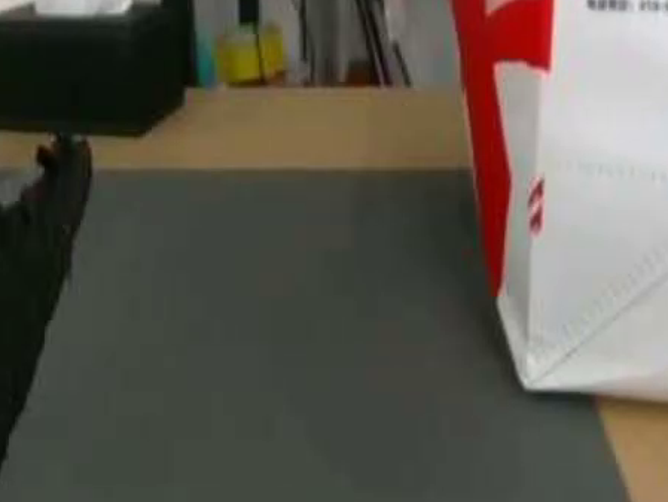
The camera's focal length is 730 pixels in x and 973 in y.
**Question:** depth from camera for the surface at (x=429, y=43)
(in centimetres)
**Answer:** Somewhere near 324.3 cm.

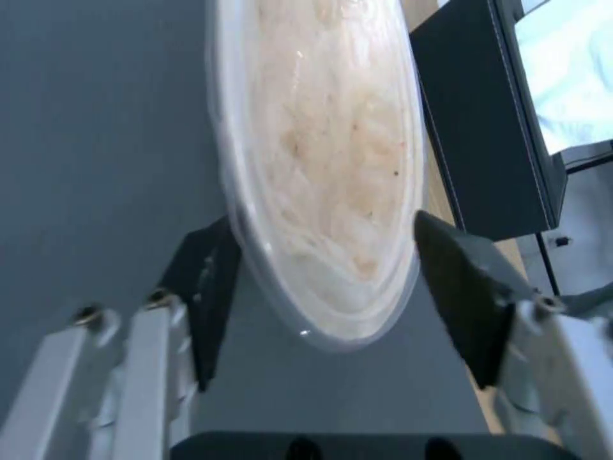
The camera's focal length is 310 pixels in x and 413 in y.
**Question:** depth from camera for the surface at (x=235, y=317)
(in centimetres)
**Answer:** Somewhere near 17.4 cm.

